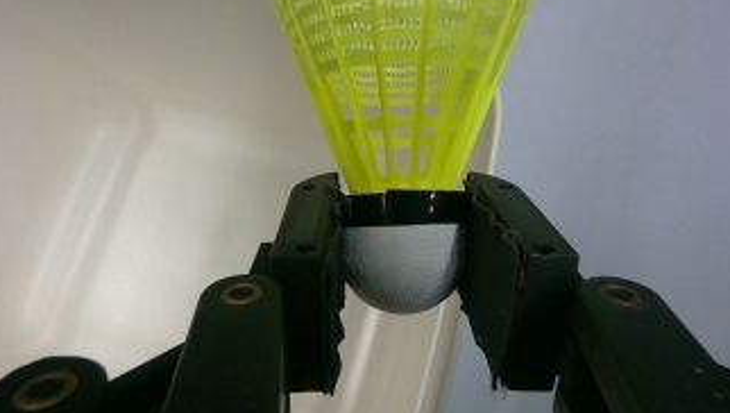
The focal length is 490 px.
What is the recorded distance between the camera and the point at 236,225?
293 mm

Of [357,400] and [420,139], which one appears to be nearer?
[420,139]

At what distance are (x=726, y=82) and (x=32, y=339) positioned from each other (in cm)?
43.4

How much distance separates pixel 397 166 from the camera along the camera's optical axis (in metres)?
0.095

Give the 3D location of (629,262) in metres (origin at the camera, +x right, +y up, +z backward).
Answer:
(0.143, -0.030, -0.268)

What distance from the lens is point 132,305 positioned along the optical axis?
28.8 centimetres

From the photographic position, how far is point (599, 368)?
64 millimetres

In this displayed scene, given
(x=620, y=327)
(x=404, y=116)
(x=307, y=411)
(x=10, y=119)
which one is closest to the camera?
(x=620, y=327)

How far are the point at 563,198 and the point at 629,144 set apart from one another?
1.97 inches

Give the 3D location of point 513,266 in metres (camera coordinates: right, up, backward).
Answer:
(0.024, -0.010, -0.079)

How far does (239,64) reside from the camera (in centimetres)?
31.1

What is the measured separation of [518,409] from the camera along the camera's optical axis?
0.256 meters

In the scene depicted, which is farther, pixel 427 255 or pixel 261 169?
pixel 261 169

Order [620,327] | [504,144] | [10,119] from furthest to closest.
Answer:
[10,119] → [504,144] → [620,327]

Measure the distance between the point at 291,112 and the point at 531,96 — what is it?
14.6cm

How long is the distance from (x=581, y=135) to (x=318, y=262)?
0.253 m

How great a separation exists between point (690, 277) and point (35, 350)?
37.3 centimetres

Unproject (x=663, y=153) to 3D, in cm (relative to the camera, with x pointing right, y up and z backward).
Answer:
(16.8, 3.0, -27.9)

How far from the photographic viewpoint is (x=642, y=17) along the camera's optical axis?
11.72 inches

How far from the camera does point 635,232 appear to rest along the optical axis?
0.271 metres

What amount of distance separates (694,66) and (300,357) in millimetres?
310

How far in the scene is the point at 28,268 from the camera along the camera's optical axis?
29.8 centimetres

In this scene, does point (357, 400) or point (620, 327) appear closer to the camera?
point (620, 327)
